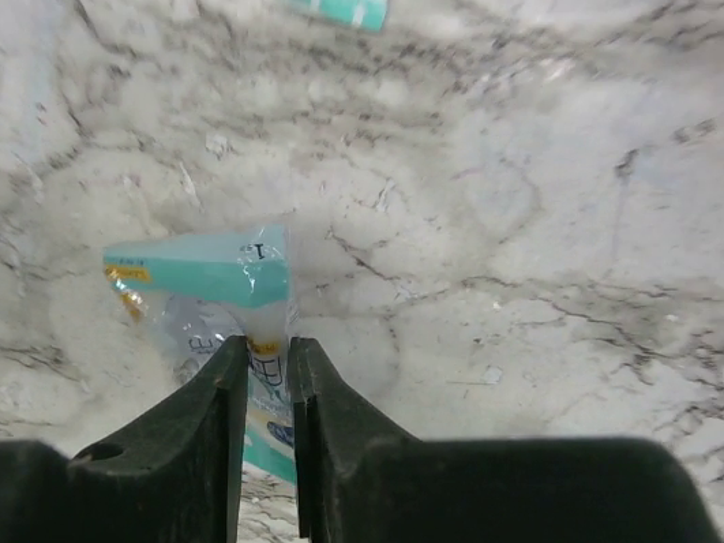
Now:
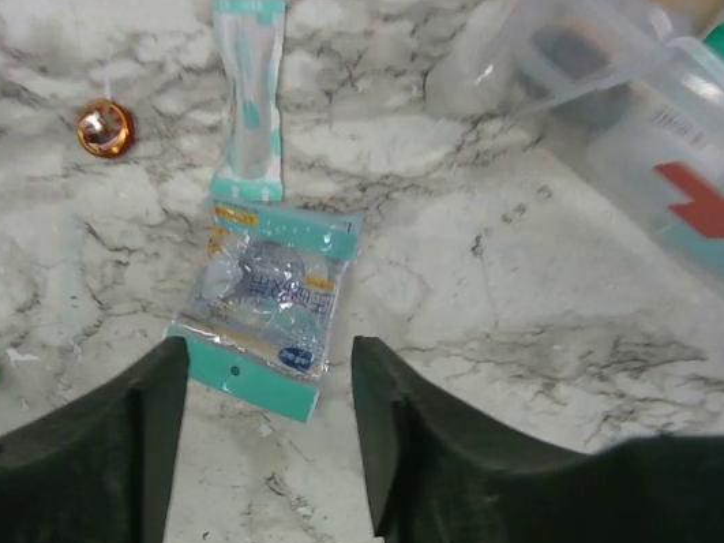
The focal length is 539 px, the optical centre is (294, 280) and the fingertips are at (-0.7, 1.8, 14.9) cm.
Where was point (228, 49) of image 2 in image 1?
out of view
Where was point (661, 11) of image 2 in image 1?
out of view
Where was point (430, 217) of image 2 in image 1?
[578, 108]
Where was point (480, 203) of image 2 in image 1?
[655, 106]
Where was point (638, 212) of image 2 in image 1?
out of view
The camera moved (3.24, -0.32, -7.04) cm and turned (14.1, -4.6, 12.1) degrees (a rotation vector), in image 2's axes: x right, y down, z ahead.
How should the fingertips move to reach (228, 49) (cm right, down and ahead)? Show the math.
Match in image 1: out of view, so can't triangulate
Estimated depth ≈ 23.3 cm
Right of the camera = (x − centre x) × depth ÷ focal length = (228 − 294) × 23.3 ÷ 539 = -2.9 cm
Down from the camera = (y − centre y) × depth ÷ focal length = (49 − 280) × 23.3 ÷ 539 = -10.0 cm
From the fingertips = (right, down, depth) − fingertips = (-2.9, -10.0, 23.3) − (-0.7, 1.8, 14.9) = (-2.2, -11.8, 8.4) cm
Between the fingers? no
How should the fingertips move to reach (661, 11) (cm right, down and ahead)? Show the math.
Match in image 1: out of view, so can't triangulate
Estimated depth ≈ 17.6 cm
Right of the camera ≈ 12.2 cm
Down from the camera ≈ -8.9 cm
From the fingertips = (right, down, depth) − fingertips = (12.2, -8.9, 17.6) − (-0.7, 1.8, 14.9) = (12.9, -10.7, 2.7) cm
Between the fingers? no
